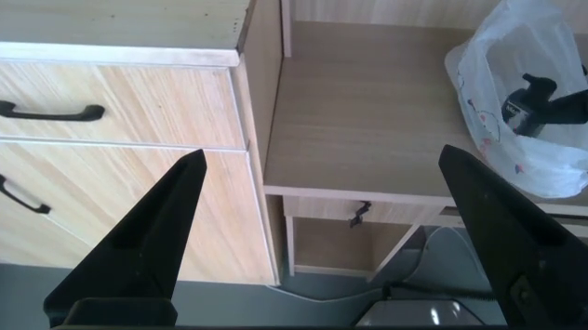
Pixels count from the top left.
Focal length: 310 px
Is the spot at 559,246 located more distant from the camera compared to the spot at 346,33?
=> No.
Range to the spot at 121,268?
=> 7.7 centimetres.
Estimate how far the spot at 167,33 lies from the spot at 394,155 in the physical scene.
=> 39.6 centimetres.
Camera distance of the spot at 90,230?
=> 68.4 centimetres.
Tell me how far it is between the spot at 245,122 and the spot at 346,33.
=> 49.2 centimetres.
